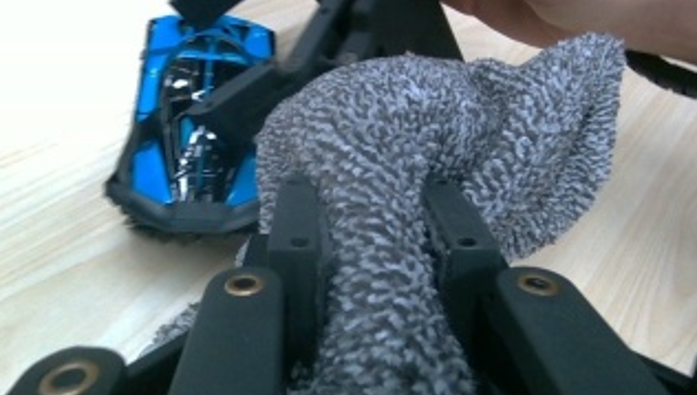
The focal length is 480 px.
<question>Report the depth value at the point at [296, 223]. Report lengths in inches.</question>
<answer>around 3.2 inches</answer>
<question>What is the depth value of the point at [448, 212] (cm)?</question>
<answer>around 8.7 centimetres</answer>
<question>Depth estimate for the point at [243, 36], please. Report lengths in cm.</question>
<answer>around 25.0 centimetres</answer>
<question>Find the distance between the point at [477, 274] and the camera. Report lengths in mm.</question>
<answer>around 78 millimetres</answer>
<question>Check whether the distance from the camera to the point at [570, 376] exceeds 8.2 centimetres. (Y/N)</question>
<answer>N</answer>
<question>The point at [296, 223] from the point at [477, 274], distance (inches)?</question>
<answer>around 1.2 inches</answer>
